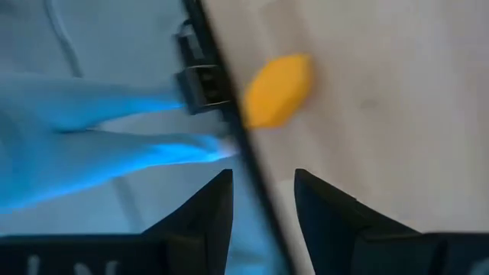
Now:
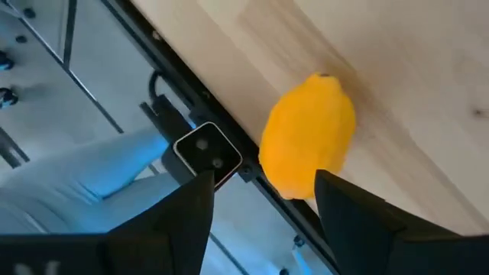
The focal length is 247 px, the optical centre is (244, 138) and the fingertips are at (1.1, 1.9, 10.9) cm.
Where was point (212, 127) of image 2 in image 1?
[216, 70]
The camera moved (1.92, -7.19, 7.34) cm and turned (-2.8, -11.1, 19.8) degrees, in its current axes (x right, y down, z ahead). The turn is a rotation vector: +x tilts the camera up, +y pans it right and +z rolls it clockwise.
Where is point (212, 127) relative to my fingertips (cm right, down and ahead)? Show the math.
In image 1: (216, 70)
Lens distortion: small
With the camera's turn undone = (216, 70) rotated by (2.8, 11.1, -19.8) degrees = (239, 63)
Disparity in y = 63 - 127 = -64 px
Pixels from centre = 63 - 138 = -75 px
Depth = (focal length · move down - pixels from centre · move ahead) / disparity = (247 · (-7.19) - (-75) · 7.34) / (-64) = (-1775.93 - (-550.5)) / (-64) = -1225.43 / (-64) = 19.1 cm
Right of the camera = (x - centre x) · depth / focal length = (212 - 244) · 19.1 / 247 = -2.5 cm
Down from the camera = (y - centre y) · depth / focal length = (127 - 138) · 19.1 / 247 = -0.9 cm
From the fingertips = (right, down, depth) - fingertips = (-2.5, -0.9, 19.1) - (1.1, 1.9, 10.9) = (-3.6, -2.8, 8.2) cm
Would closing now pinch that exact spot? no
